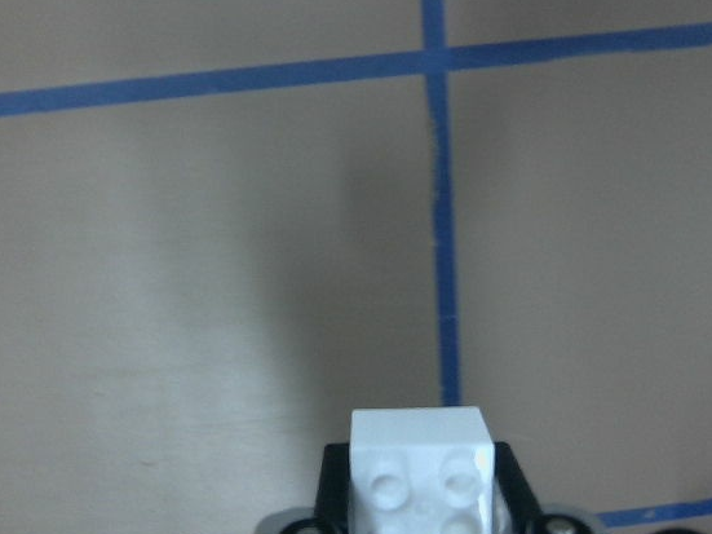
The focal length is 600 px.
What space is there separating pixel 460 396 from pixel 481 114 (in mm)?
135

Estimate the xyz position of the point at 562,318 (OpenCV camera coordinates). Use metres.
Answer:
(0.099, 0.025, 0.285)

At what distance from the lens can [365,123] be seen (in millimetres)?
262

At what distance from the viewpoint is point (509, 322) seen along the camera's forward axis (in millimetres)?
285

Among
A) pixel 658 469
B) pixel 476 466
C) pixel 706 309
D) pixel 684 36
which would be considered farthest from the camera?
pixel 658 469

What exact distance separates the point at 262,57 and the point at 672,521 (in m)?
0.313

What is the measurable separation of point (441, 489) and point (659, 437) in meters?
0.215

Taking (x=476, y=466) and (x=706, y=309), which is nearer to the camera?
(x=476, y=466)

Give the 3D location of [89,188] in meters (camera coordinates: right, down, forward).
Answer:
(-0.118, -0.035, 0.268)

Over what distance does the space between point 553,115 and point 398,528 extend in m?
0.193

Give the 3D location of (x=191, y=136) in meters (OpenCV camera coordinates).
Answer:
(-0.071, -0.057, 0.263)

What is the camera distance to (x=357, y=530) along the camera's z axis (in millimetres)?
139

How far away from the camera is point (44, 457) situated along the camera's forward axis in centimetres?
30.1

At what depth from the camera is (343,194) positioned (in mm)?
270

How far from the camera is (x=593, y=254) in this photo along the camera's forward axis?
10.94 inches

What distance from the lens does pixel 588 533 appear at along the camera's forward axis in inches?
4.34

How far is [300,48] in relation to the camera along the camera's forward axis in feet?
0.834

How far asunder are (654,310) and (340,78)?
0.183 metres

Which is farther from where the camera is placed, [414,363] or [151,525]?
[151,525]

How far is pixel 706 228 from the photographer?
27.6cm

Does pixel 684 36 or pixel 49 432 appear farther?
pixel 49 432

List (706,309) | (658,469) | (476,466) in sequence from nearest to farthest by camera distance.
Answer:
1. (476,466)
2. (706,309)
3. (658,469)

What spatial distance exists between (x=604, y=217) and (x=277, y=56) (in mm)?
163
